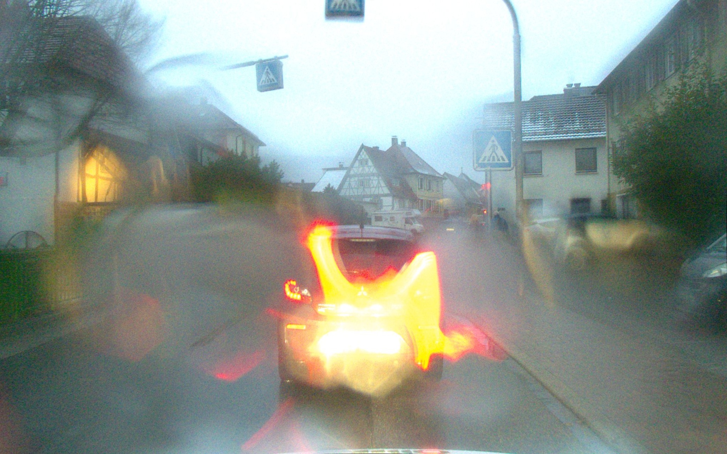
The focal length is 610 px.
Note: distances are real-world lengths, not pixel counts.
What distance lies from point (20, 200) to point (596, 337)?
2308 centimetres

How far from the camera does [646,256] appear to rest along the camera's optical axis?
16.7 metres

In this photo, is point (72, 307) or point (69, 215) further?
point (69, 215)

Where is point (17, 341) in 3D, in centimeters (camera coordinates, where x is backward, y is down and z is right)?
(-798, 147, -460)

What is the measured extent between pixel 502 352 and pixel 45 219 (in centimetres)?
2157

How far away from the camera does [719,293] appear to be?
7574 mm

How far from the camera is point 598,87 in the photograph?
29863 mm

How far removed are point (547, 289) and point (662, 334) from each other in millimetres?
4835

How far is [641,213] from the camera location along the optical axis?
14.9 meters

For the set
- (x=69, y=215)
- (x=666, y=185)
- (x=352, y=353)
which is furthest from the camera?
(x=69, y=215)

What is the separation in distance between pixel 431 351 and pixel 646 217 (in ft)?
37.2

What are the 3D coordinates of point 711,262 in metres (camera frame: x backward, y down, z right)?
(-7.81, 0.47, 4.37)

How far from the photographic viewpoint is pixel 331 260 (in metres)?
5.64

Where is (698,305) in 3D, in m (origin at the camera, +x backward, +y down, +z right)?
(-8.04, 1.03, 4.32)

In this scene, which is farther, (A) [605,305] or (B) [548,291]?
(B) [548,291]

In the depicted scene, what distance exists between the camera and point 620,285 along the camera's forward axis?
1315 cm

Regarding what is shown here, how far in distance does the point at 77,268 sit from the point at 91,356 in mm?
4265

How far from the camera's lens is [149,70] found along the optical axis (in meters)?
13.5

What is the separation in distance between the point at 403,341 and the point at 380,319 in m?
0.27

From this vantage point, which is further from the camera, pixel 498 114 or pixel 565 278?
pixel 498 114

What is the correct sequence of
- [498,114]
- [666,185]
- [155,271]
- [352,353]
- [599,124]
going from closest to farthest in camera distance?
[352,353], [666,185], [155,271], [599,124], [498,114]

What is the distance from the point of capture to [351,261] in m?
5.49

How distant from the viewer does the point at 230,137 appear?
5525 cm
